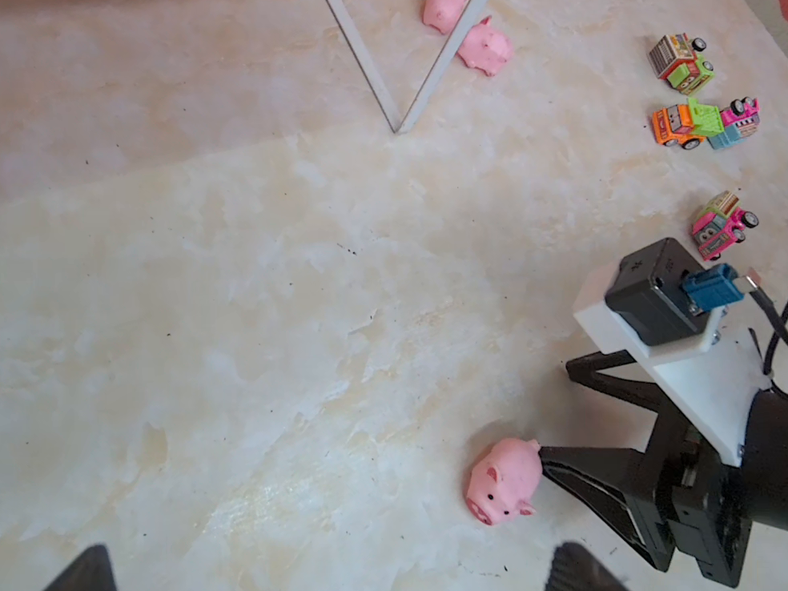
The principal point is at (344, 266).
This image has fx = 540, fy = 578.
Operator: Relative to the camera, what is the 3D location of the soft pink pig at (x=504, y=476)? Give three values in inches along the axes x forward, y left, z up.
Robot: (11.4, -3.6, -4.3)
